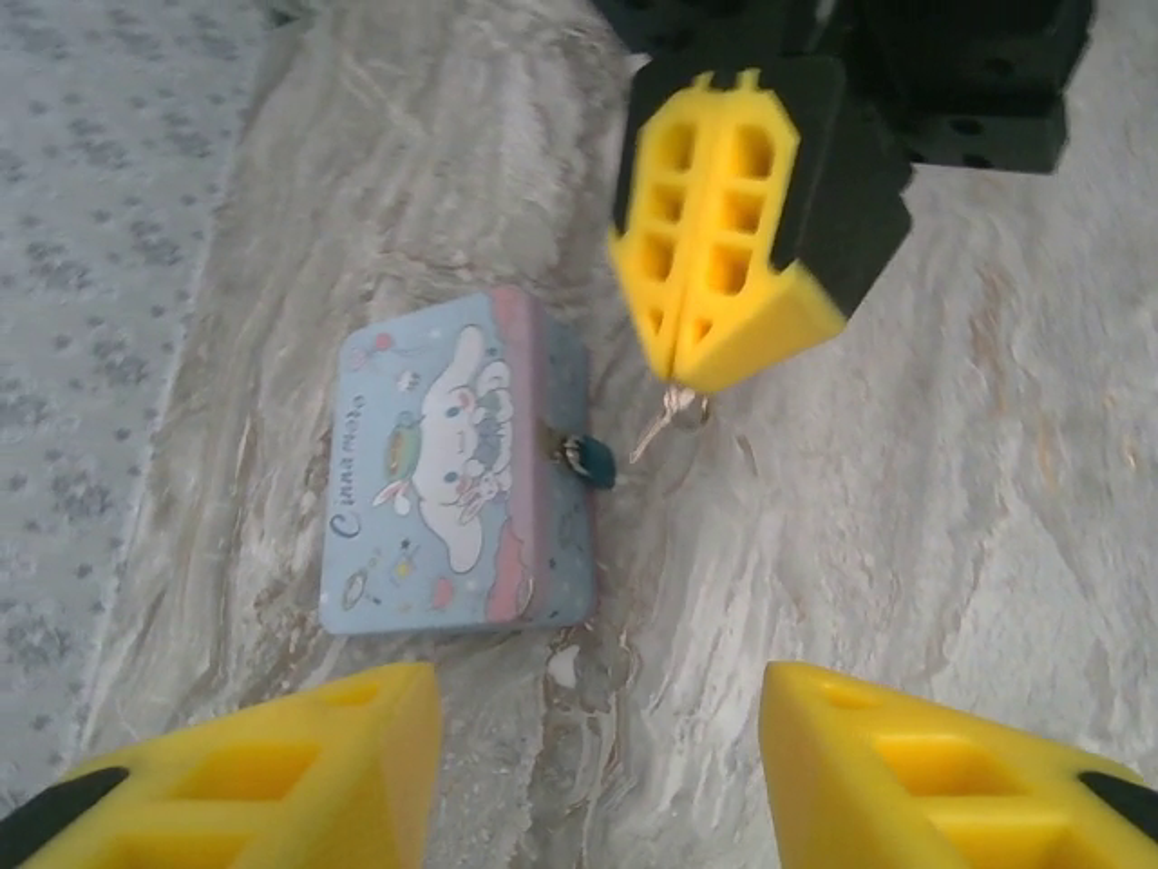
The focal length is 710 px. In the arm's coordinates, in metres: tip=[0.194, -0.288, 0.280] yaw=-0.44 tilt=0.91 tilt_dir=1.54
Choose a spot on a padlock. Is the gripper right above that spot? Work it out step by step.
Padlock: at (588, 462)
Where the gripper would land: (873, 704)
Gap right in the picture ≈ -0.122 m
Gap up in the picture ≈ 0.121 m
Picture right, in the arm's axes = (cos(yaw), sin(yaw)) = (cos(-0.44), sin(-0.44)) = (0.905, -0.426)
Picture up, in the arm's axes = (-sin(yaw), cos(yaw)) = (0.426, 0.905)
Move = gap right × picture right + gap up × picture up = -0.122 × (0.905, -0.426) + 0.121 × (0.426, 0.905) = (-0.059, 0.161) m
New position = tip + move = (0.194, -0.288) + (-0.059, 0.161) = (0.135, -0.127) m
Length of the move = √((-0.059)² + 0.161²) = 0.171 m
Lined up (within 0.02 m)? 0.171 ≥ 0.02, so no
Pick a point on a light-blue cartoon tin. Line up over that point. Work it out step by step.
Light-blue cartoon tin: at (455, 475)
Where the gripper would land: (873, 704)
Gap right in the picture ≈ -0.171 m
Gap up in the picture ≈ 0.107 m
Picture right, in the arm's axes = (cos(yaw), sin(yaw)) = (cos(-0.44), sin(-0.44)) = (0.905, -0.426)
Picture up, in the arm's axes = (-sin(yaw), cos(yaw)) = (0.426, 0.905)
Move = gap right × picture right + gap up × picture up = -0.171 × (0.905, -0.426) + 0.107 × (0.426, 0.905) = (-0.109, 0.170) m
New position = tip + move = (0.194, -0.288) + (-0.109, 0.170) = (0.085, -0.118) m
Length of the move = √((-0.109)² + 0.170²) = 0.202 m
Already lined up (within 0.02 m)? 0.202 ≥ 0.02, so no
